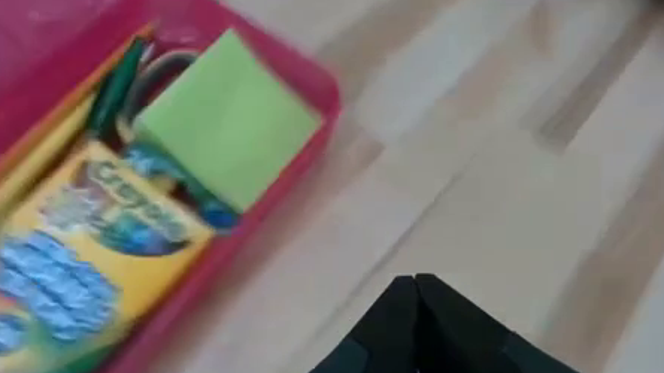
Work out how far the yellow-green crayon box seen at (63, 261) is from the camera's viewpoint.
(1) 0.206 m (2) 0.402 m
1
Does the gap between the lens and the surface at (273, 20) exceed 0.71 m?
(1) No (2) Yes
1
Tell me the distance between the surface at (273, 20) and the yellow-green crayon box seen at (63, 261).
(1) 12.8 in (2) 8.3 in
2
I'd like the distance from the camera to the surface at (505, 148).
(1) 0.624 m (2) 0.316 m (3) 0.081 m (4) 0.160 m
2
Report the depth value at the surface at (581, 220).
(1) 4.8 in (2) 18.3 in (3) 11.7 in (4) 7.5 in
3
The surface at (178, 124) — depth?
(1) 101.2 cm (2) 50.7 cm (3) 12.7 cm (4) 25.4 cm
4
